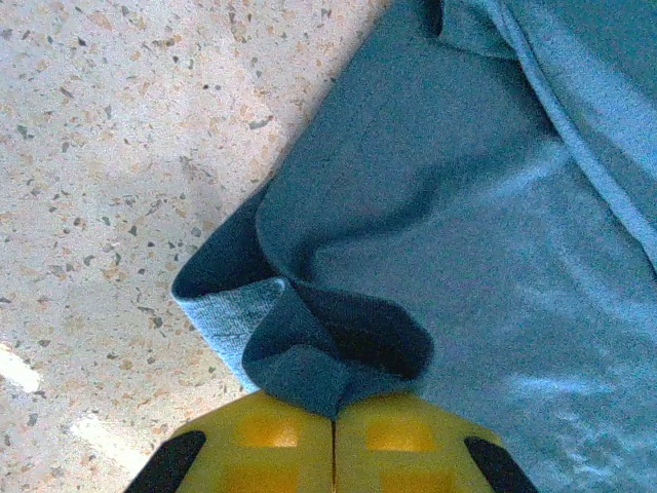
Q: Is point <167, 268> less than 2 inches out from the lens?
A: no
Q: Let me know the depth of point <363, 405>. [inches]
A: around 2.9 inches
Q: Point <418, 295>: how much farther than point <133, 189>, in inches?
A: around 1.6 inches
